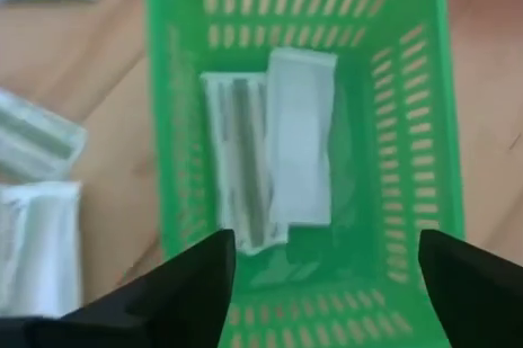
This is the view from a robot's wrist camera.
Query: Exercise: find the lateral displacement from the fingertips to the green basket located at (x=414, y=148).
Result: Right: 0.041 m.
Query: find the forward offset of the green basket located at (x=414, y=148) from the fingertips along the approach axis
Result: 0.062 m.
